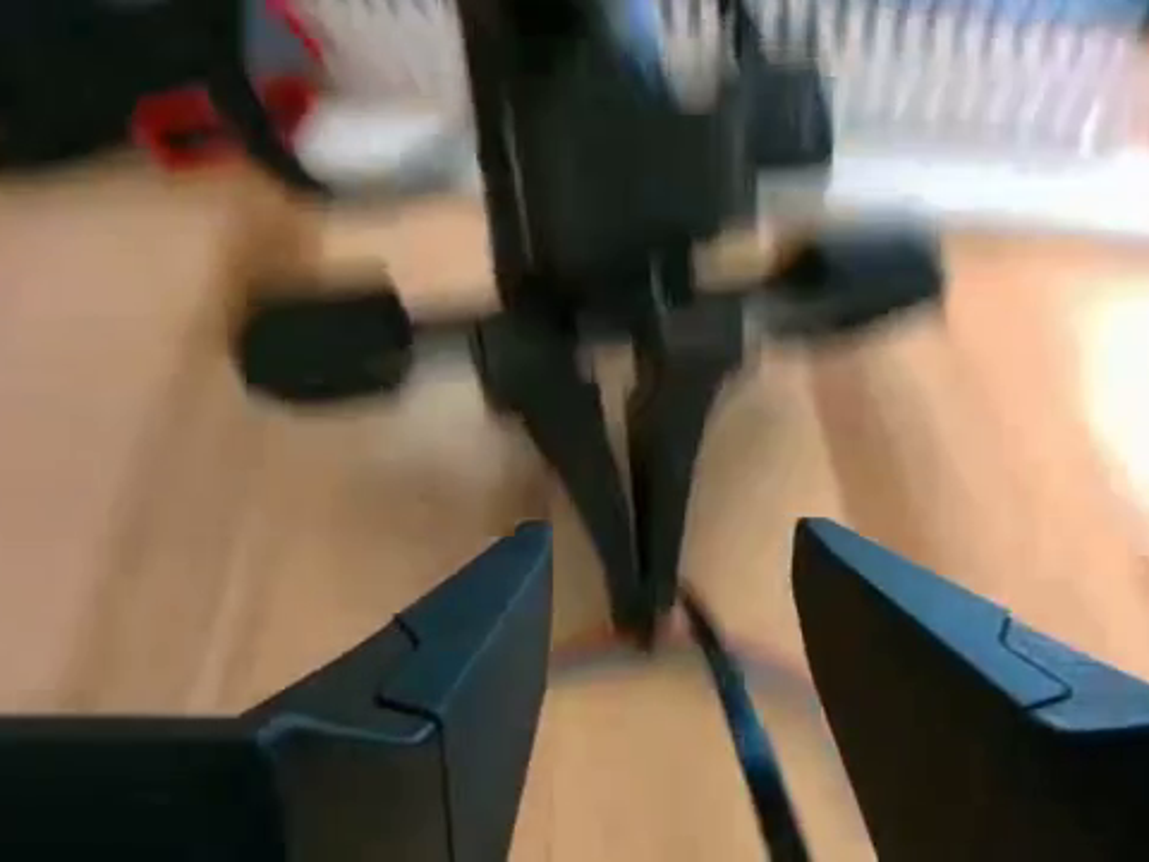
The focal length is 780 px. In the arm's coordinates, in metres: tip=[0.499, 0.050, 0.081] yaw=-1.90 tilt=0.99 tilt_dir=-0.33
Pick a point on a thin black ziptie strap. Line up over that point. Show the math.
Thin black ziptie strap: pixel (750, 738)
Going straight down, the gripper lands at: (662, 766)
Error right in the picture ~ 0.025 m
Error up in the picture ~ 0.008 m
Picture right, in the arm's axes = (cos(yaw), sin(yaw)) = (cos(-1.90), sin(-1.90)) = (-0.323, -0.946)
Picture up, in the arm's axes = (-sin(yaw), cos(yaw)) = (0.946, -0.323)
Move = error right * picture right + error up * picture up = 0.025 * (-0.323, -0.946) + 0.008 * (0.946, -0.323) = (-0.001, -0.026) m
Target = tip + move = (0.499, 0.050) + (-0.001, -0.026) = (0.498, 0.024) m
Distance to move = sqrt((-0.001)**2 + (-0.026)**2) = 0.026 m
Lined up before the move (within 0.02 m)? 0.026 >= 0.02, so no
